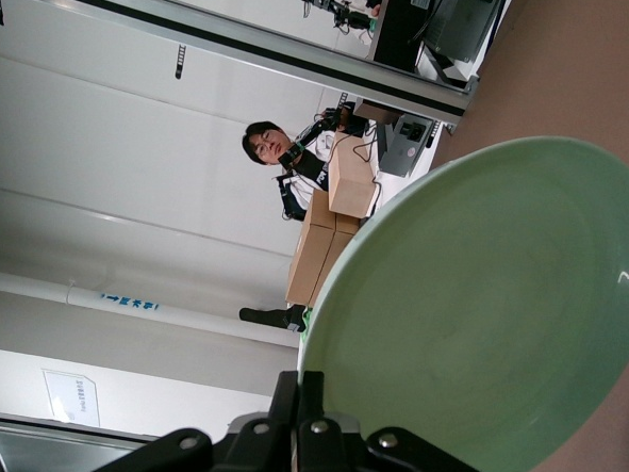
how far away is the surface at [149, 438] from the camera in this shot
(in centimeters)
roughly 127.4 cm
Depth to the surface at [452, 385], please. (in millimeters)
roughly 195 mm
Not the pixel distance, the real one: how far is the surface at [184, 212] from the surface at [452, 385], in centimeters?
roughly 283.6 cm
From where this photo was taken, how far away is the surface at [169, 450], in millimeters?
roughly 106 mm
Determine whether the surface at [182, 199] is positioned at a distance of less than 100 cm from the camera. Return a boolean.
false
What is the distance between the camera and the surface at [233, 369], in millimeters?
roughly 3033 mm
